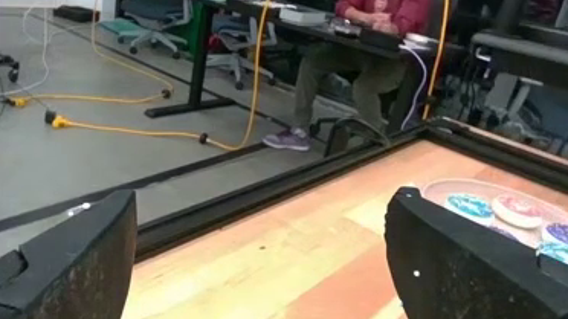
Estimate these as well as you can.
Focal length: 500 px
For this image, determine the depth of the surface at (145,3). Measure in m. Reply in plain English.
The camera is separated from the surface at (145,3) by 3.46 meters.
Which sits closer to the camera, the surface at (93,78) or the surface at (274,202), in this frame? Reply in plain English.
From the camera's viewpoint, the closer of the surface at (93,78) and the surface at (274,202) is the surface at (274,202).
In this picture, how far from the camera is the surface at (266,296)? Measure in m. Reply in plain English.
The depth at the surface at (266,296) is 0.38 meters.
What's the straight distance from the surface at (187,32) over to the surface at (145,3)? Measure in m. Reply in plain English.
Taking depth into account, the surface at (187,32) and the surface at (145,3) are 0.37 meters apart.
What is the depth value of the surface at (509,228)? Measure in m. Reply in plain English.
From the look of it, the surface at (509,228) is 0.57 meters from the camera.
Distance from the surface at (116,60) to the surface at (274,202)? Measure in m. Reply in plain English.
distance from the surface at (274,202) to the surface at (116,60) is roughly 3.43 meters
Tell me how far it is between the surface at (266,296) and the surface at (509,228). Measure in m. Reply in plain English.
The Euclidean distance from the surface at (266,296) to the surface at (509,228) measures 0.32 meters.
